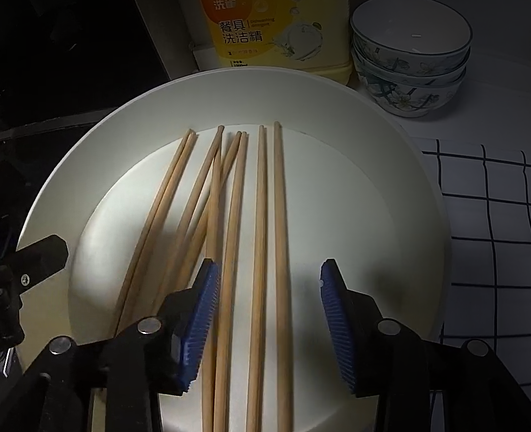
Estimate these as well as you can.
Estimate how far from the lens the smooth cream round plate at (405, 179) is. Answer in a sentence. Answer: In this image, the depth of the smooth cream round plate at (405, 179) is roughly 16.9cm.
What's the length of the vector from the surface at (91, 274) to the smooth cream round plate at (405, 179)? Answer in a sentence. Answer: The real-world distance between the surface at (91, 274) and the smooth cream round plate at (405, 179) is approximately 24.4cm.
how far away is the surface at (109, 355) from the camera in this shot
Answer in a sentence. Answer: The camera sees the surface at (109, 355) at a depth of 7.0cm.
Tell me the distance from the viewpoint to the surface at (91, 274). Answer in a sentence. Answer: The picture puts the surface at (91, 274) at a depth of 21.9cm.
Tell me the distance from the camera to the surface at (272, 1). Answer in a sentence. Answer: The surface at (272, 1) lies at roughly 20.9cm from the camera.
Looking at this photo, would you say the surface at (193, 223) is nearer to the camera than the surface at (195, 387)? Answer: no
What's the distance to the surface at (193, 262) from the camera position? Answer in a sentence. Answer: In this image, the depth of the surface at (193, 262) is roughly 20.9cm.
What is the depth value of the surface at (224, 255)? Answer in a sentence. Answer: Along the camera's viewing axis, the surface at (224, 255) is 20.9cm out.
